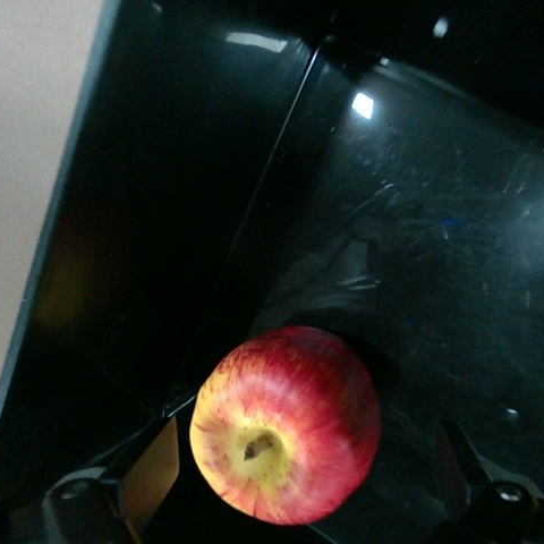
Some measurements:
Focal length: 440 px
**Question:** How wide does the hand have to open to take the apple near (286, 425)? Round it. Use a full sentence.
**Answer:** The apple near (286, 425) has a width of 7 cm.

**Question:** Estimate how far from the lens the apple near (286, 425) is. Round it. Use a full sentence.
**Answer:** From where the picture was taken, the apple near (286, 425) is about 15 cm away.

